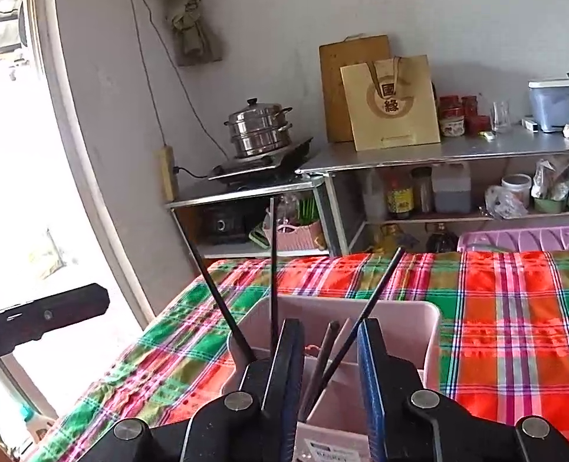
**Question:** So how far away from us is the spot at pixel (x=269, y=137) in this picture?
A. 2.8 ft
B. 4.6 ft
**Answer:** B

**Question:** So how far away from us is the spot at pixel (x=219, y=152) in this picture?
A. 6.0 ft
B. 3.0 ft
**Answer:** A

**Question:** So how far away from us is the spot at pixel (x=358, y=192) in this picture?
A. 4.8 ft
B. 3.1 ft
**Answer:** A

